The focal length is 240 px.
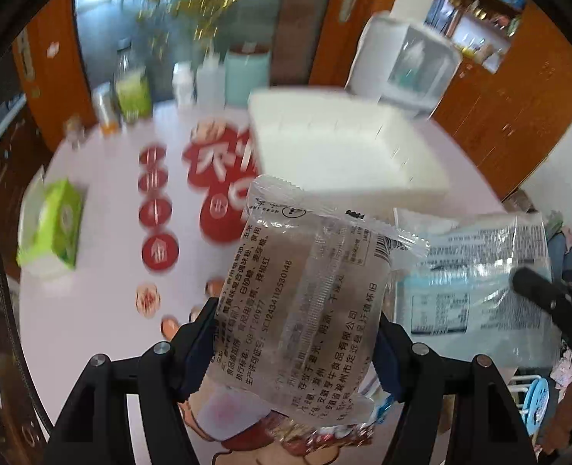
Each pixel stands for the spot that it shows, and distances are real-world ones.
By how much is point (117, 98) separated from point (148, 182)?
0.234m

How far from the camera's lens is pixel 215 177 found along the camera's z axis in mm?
366

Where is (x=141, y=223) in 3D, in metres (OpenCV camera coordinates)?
(-0.212, -0.015, 0.302)

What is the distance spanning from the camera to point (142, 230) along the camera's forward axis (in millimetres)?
297

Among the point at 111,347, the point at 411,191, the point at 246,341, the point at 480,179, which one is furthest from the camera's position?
the point at 480,179

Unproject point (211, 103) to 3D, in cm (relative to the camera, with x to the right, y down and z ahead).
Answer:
(-16.3, -28.1, 44.5)

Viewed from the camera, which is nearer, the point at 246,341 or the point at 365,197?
the point at 246,341

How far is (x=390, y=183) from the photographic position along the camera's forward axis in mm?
433

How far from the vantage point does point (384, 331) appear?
0.079 metres

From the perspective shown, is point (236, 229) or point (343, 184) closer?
point (236, 229)

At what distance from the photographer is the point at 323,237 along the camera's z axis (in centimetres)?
9.7

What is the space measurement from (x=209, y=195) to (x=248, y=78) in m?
0.288

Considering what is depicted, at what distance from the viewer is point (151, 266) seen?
0.899ft

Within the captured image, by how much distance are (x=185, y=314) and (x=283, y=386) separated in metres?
0.211

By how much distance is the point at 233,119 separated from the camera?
1.508ft

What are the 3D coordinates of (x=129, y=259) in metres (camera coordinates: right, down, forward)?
(-0.214, 0.034, 0.272)

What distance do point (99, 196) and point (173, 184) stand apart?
145mm

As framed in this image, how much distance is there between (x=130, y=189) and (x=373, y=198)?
379 millimetres

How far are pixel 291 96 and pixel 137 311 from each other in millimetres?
427

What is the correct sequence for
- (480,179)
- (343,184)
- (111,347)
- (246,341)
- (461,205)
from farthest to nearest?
(480,179)
(461,205)
(343,184)
(111,347)
(246,341)

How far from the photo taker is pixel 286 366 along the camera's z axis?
8.2 cm

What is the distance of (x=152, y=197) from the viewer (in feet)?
1.078

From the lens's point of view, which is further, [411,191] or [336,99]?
[336,99]
